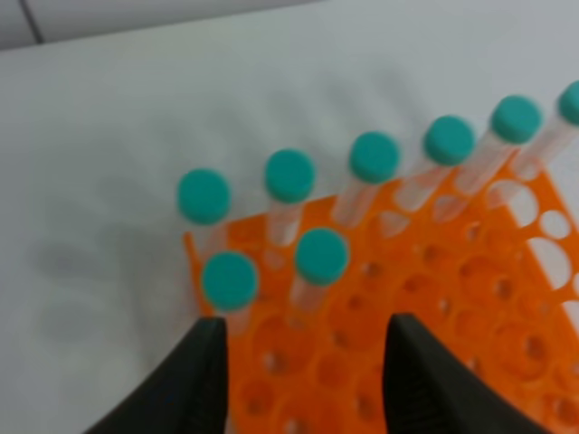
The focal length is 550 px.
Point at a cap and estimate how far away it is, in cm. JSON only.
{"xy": [204, 196], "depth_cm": 20.4}
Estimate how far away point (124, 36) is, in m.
0.36
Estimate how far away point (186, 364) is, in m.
0.10
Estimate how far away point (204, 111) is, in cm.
34.8
